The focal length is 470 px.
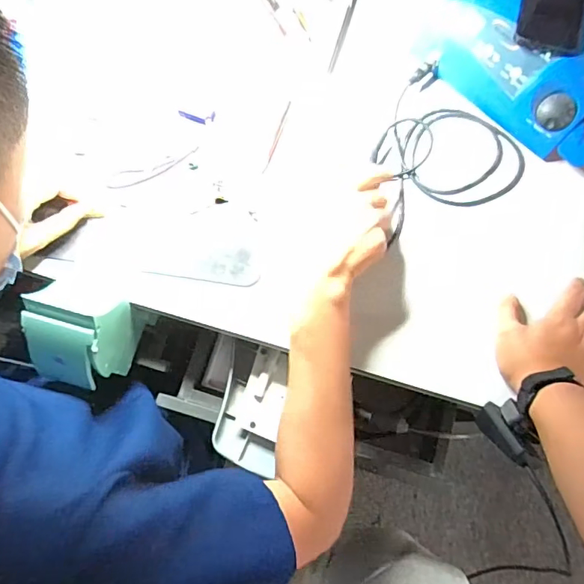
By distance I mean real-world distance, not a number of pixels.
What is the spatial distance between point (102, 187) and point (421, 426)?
1.767ft

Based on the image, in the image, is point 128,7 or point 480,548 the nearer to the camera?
point 128,7

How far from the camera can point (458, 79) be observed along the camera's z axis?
2.048 ft

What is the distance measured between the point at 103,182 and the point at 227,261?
0.617ft

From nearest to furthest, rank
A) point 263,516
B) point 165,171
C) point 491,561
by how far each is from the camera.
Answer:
point 263,516 → point 165,171 → point 491,561

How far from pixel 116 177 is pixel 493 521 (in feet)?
4.74

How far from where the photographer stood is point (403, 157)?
1.980 feet

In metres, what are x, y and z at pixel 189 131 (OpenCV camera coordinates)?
(-0.130, -0.203, 0.598)

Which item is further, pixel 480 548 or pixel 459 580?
pixel 480 548

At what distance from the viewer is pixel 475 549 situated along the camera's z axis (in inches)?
52.10

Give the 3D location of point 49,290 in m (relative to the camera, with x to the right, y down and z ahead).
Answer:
(-0.254, -0.002, 0.495)

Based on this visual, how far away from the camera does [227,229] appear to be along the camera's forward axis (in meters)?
0.57

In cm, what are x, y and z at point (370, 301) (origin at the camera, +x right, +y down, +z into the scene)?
(9.1, 1.1, 54.8)

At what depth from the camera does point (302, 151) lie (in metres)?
0.59

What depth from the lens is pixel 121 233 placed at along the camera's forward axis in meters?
0.56

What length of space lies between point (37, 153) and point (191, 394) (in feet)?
1.17

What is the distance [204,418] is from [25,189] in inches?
13.85

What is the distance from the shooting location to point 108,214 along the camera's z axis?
569 mm

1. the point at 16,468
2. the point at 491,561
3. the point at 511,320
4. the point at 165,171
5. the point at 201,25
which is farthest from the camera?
the point at 491,561

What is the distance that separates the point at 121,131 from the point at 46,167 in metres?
0.10

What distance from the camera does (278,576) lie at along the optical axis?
14.22 inches

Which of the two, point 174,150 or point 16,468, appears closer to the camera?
point 16,468

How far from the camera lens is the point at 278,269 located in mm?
541
